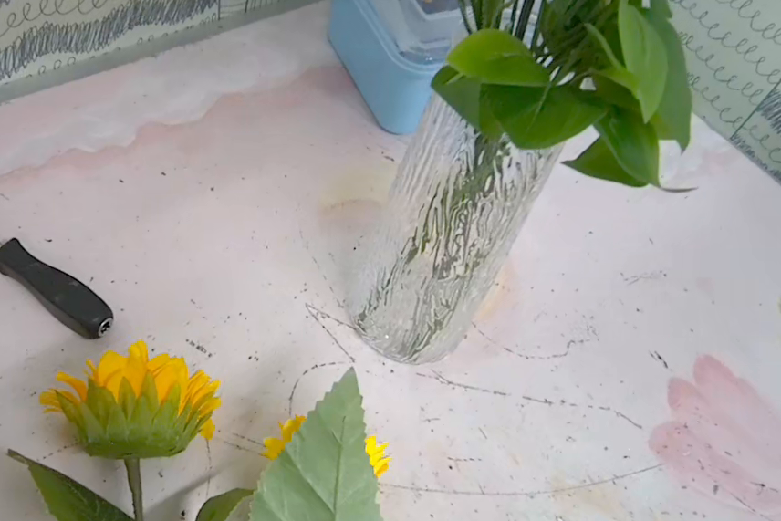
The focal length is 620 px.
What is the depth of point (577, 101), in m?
0.224
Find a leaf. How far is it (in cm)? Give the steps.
Location: (312, 517)
Endpoints: (267, 469), (381, 518)
Apparent span = √((381 - 267)² + (518 - 469)²) = 124 px
Physical span ≈ 6.4 cm
Depth = focal length · physical span / apparent span = 620 · 6.4 / 124 = 32.0 cm
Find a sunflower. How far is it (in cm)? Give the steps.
Location: (141, 407)
Endpoints: (77, 432), (205, 374)
Apparent span = √((205 - 77)² + (432 - 374)²) = 141 px
Physical span ≈ 7.0 cm
Depth = focal length · physical span / apparent span = 620 · 7.0 / 141 = 30.8 cm
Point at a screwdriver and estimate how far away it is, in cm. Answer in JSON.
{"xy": [75, 305], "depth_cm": 37.5}
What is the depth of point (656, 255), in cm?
49.1
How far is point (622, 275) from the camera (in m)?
0.475
